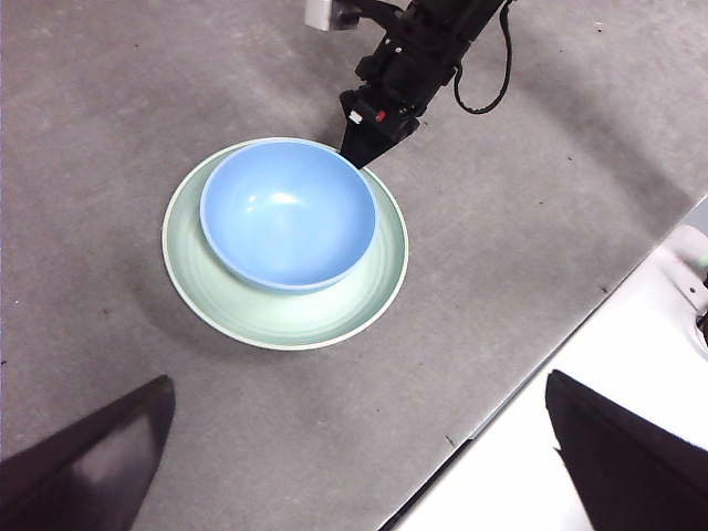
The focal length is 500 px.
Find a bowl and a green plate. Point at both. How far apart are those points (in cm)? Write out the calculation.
Bowl: at (289, 215), depth ≈ 44.5 cm
Green plate: at (269, 320), depth ≈ 39.6 cm
Difference across the image ≈ 8.8 cm
Depth difference = 44.5 − 39.6 = 4.9 cm
Total distance = √(difference across the image² + depth difference²) = √(8.8² + 4.9²) = 10.1 cm
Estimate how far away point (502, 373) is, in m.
0.420
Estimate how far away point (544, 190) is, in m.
0.529
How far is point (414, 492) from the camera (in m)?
0.363
